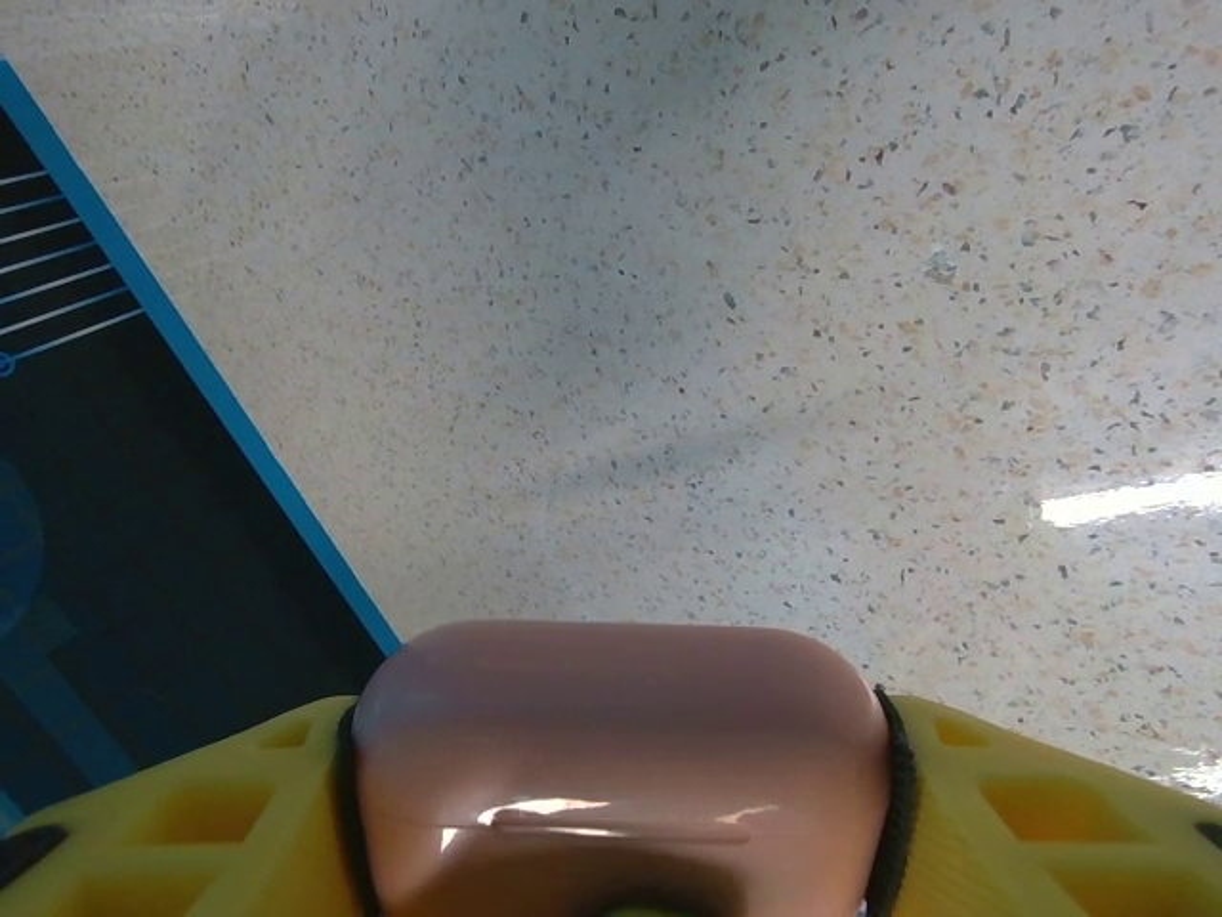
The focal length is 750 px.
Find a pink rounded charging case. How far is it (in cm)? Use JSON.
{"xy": [554, 768], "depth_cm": 7.1}
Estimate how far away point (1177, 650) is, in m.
0.20
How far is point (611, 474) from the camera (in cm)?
30.9
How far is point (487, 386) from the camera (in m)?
0.33
